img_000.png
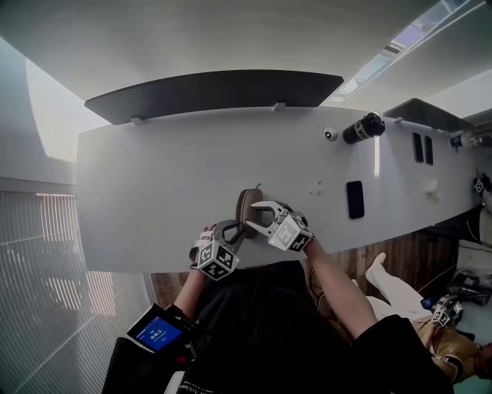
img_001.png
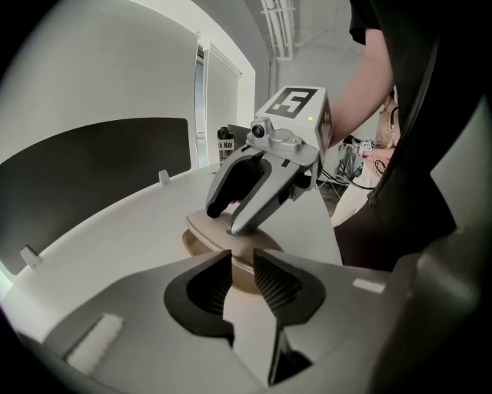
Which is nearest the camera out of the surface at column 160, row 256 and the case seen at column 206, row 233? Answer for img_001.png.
case seen at column 206, row 233

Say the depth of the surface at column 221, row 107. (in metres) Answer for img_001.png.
0.968

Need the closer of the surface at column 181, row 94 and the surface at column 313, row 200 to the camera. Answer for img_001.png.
surface at column 313, row 200

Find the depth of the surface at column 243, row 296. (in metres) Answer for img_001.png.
0.123

